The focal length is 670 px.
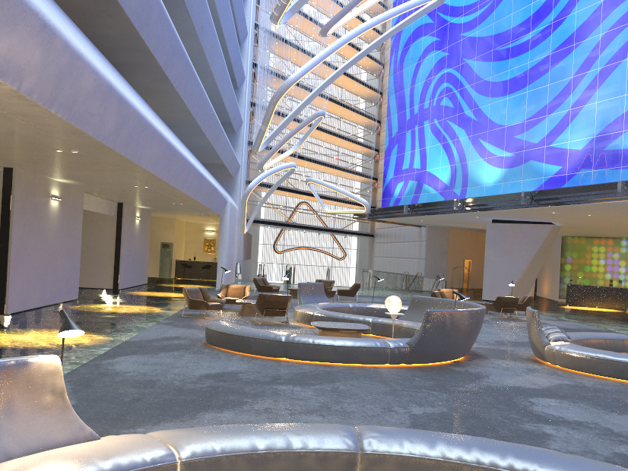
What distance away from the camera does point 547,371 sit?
11569 mm

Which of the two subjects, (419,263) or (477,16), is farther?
(419,263)

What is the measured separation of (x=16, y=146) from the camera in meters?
12.3

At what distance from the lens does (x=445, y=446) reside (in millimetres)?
5017

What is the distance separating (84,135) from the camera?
1058 cm

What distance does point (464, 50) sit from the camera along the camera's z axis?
3420 cm

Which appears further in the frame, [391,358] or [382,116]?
[382,116]

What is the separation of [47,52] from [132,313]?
10.8m

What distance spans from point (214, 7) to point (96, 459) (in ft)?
86.6

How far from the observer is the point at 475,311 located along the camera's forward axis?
12050mm

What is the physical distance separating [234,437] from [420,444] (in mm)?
1397

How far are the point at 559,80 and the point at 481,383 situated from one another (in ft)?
67.4

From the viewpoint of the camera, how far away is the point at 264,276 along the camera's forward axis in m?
39.8

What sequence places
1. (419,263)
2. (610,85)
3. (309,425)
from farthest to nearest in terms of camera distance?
(419,263)
(610,85)
(309,425)

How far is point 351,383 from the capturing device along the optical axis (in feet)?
31.2

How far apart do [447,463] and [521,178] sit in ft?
84.9

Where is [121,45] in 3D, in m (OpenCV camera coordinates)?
(-4.78, -4.72, 16.90)

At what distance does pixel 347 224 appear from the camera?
56.8 metres

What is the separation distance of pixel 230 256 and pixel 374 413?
91.9ft

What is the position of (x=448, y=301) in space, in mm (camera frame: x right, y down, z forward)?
(2963, 1462, 14736)

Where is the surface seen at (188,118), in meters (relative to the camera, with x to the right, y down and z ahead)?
(-4.78, -4.45, 25.94)

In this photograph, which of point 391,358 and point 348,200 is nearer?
point 391,358

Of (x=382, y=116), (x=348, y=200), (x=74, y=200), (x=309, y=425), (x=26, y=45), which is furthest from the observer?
(x=382, y=116)
